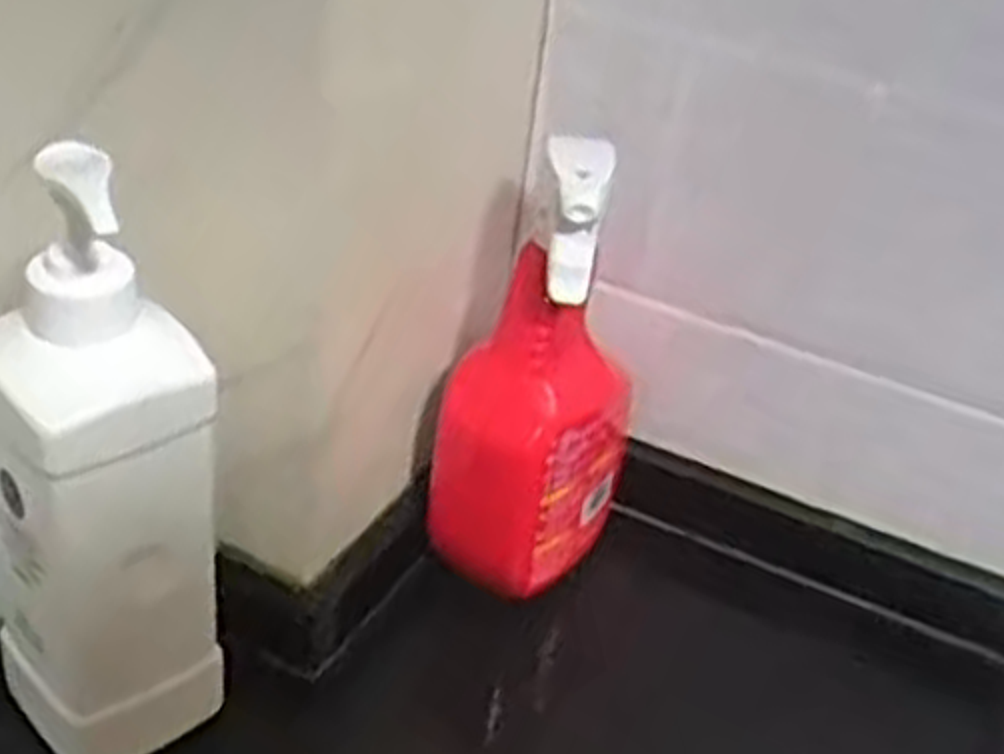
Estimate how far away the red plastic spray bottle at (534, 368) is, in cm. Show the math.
Edge pixels: (573, 134), (506, 596)
True span ≈ 23.7 cm
Span in pixels = sqrt((573 - 506)^2 + (596 - 134)^2) = 467 px
Focal length ≈ 1380 px
Depth = focal length * true span / span in pixels = 1380 * 23.7 / 467 = 70.0 cm
